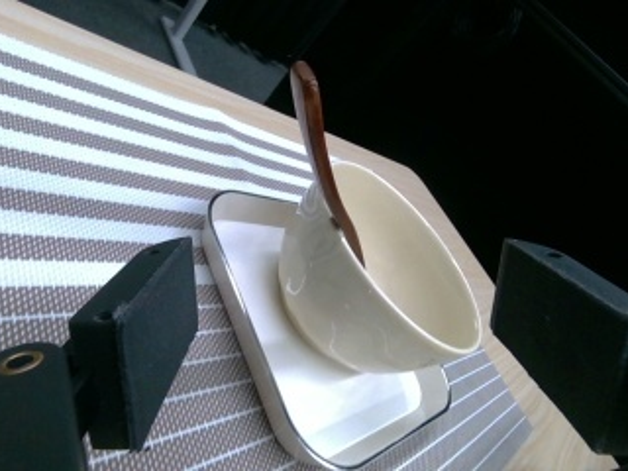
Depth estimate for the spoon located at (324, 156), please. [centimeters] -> 14.5 centimeters.
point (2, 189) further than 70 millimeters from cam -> Yes.
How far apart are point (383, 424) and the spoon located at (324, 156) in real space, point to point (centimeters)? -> 16.0 centimeters.
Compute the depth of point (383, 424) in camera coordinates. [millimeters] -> 231 millimeters.
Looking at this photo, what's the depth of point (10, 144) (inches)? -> 7.0 inches.
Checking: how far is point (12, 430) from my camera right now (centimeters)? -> 4.8 centimeters.
